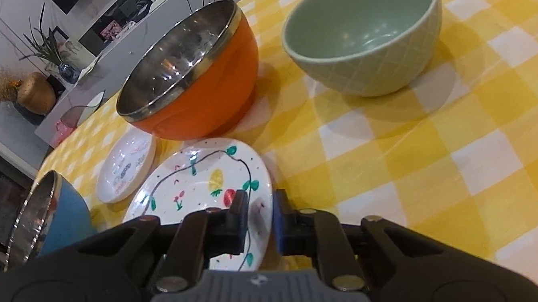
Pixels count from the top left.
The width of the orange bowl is 10.4 centimeters.
